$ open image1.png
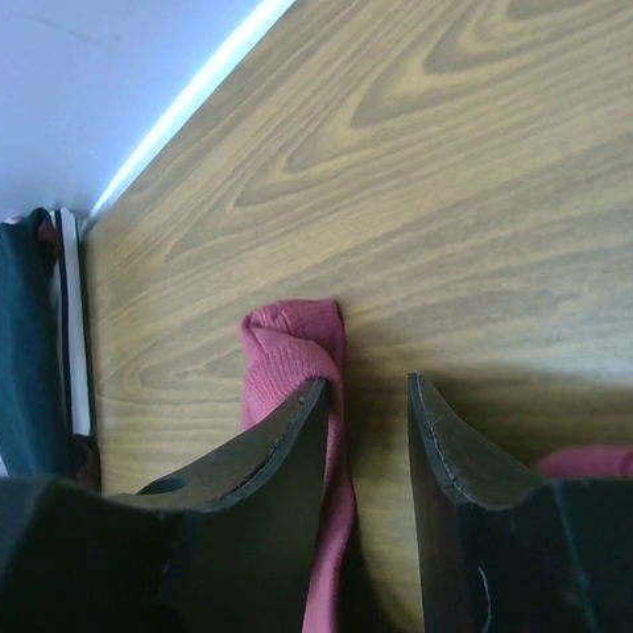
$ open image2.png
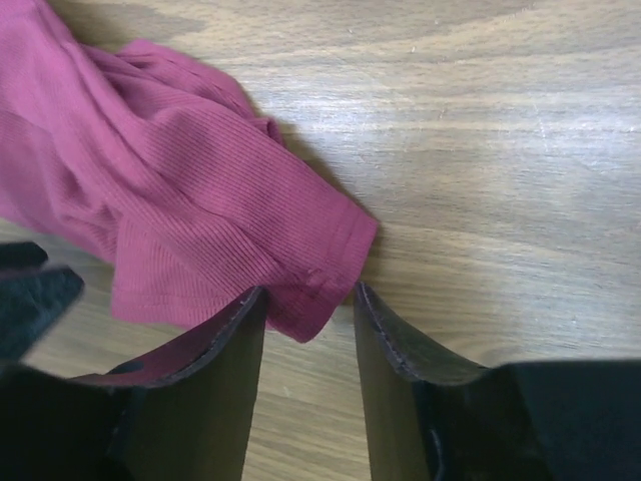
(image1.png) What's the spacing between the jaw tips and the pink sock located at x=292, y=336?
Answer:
3.6 cm
